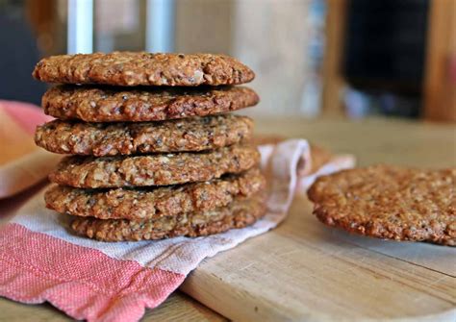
How long is the golden brown cookie at (142,69) from one end to the other?
Approximately 87 mm
Roughly how long would you say the single flat cookie at (154,197) is?
Approximately 90 mm
What depth does the camera see the single flat cookie at (154,197) at?
Approximately 342 mm
Could you tell me how far apart the golden brown cookie at (142,69) and the single flat cookie at (154,197) really are?
Approximately 54 mm
distance from camera to the golden brown cookie at (142,69)?
Approximately 324 mm
